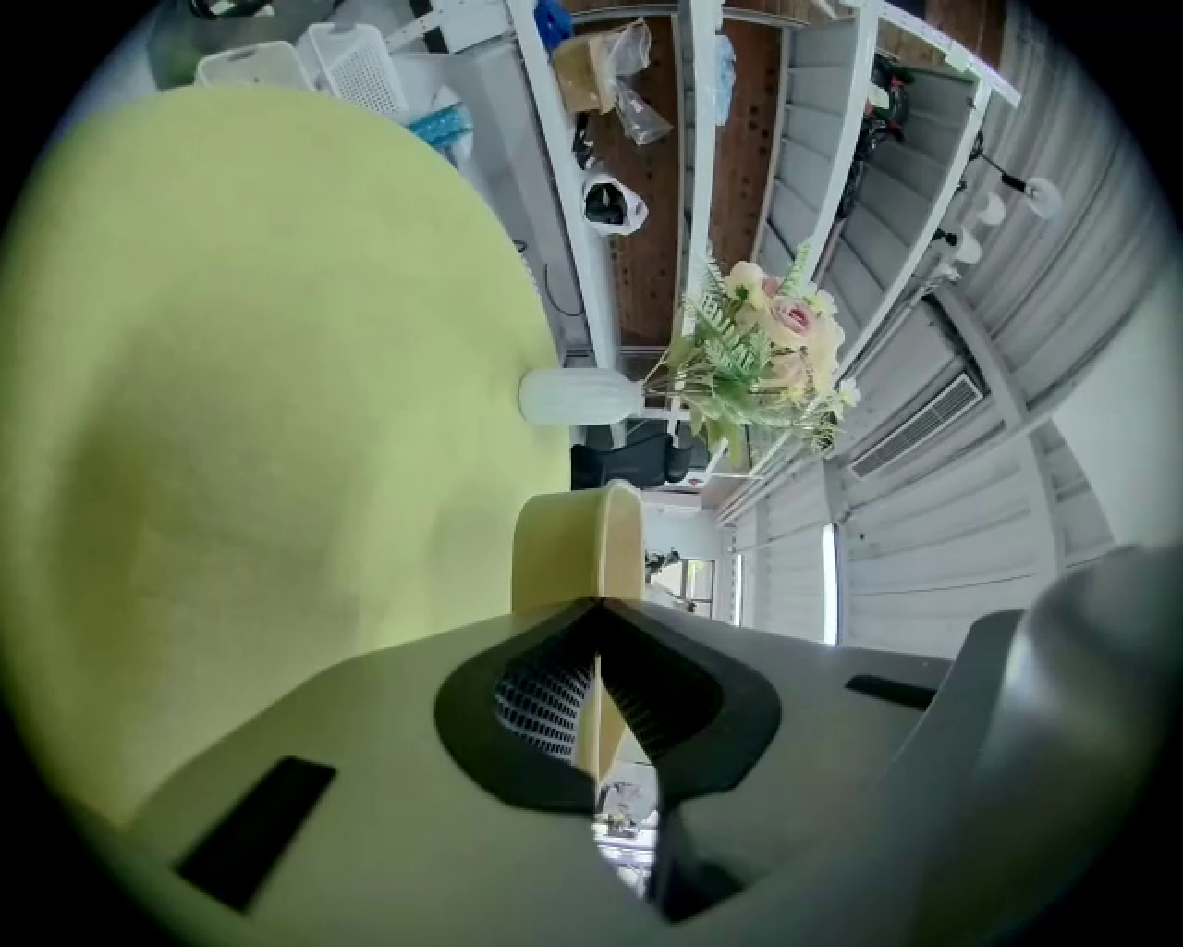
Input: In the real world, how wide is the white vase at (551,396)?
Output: 57mm
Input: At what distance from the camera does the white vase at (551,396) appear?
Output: 282mm
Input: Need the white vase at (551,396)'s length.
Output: 127mm
